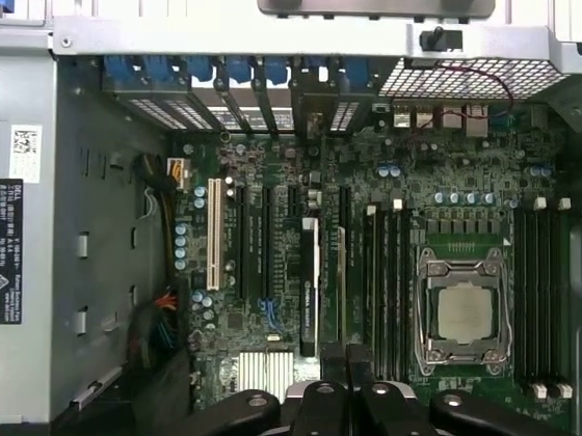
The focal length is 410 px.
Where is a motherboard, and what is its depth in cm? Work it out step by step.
Pixel: (399, 240)
Edge pixels: (191, 291), (564, 268)
Apparent size = √((564 − 191)² + (291 − 268)²) = 374 px
Physical size ≈ 30.3 cm
Depth = focal length × physical size ÷ apparent size = 410 × 30.3 ÷ 374 = 33.2 cm
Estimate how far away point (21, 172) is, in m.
0.181
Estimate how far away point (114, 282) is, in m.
0.244
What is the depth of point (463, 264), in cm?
33.1
